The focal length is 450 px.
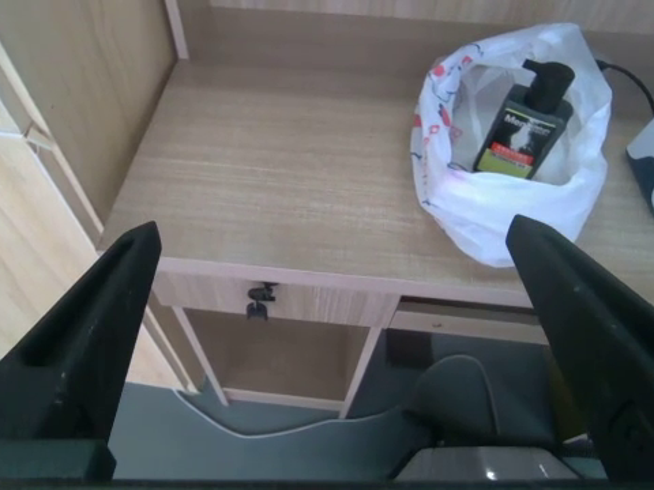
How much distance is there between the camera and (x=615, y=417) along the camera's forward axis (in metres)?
0.091

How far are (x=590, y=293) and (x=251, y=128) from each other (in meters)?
0.499

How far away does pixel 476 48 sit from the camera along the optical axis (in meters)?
0.571

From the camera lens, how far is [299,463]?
99.2 centimetres

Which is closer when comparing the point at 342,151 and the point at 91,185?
the point at 91,185

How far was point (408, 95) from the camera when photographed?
0.613 meters

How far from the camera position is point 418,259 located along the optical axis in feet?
1.516

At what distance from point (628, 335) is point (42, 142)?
0.446m

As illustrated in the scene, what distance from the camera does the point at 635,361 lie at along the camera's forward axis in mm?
86

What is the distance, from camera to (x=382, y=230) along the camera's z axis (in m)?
0.479

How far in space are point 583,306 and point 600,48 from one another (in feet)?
2.529

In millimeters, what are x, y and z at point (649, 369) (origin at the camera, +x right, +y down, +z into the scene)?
(57, 22, 83)

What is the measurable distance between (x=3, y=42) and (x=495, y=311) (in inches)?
21.20

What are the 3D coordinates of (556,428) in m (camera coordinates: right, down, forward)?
(0.530, 0.424, 1.070)

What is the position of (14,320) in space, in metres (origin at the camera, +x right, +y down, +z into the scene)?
(-0.547, 0.133, 0.743)

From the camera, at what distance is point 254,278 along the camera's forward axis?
455 mm

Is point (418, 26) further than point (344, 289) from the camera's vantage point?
Yes

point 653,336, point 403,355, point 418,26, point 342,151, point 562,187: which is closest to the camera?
point 653,336

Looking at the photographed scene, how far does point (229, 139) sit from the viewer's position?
53.9 cm

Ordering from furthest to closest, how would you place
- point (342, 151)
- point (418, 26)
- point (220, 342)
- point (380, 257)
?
point (220, 342)
point (418, 26)
point (342, 151)
point (380, 257)

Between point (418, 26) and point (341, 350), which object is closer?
point (418, 26)

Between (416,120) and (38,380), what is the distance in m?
0.514

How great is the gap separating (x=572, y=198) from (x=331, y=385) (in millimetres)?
701
